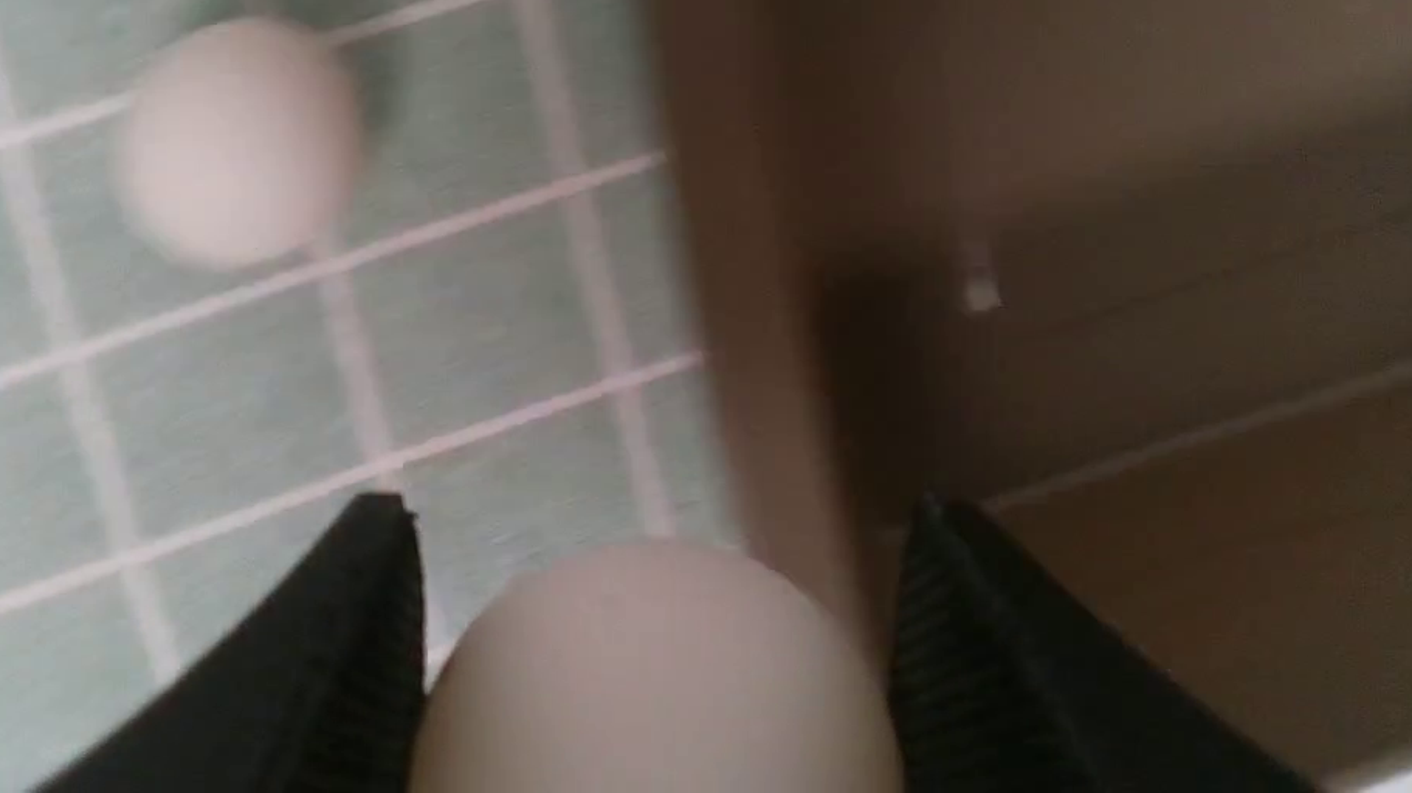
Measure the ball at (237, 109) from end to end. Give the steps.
Real span ≈ 4.1 cm
Edges: (237, 20), (237, 267)
Span in pixels = 267 − 20 = 247 px
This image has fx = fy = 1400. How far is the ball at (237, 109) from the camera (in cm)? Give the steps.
Distance from the camera = focal length × real span / span in pixels = 1400 × 4.1 / 247 = 23.2 cm
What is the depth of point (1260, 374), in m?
0.30
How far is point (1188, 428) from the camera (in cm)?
29.5
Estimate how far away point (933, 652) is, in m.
0.10
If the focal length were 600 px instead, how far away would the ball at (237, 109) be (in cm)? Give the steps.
Distance from the camera = focal length × real span / span in pixels = 600 × 4.1 / 247 = 10.0 cm
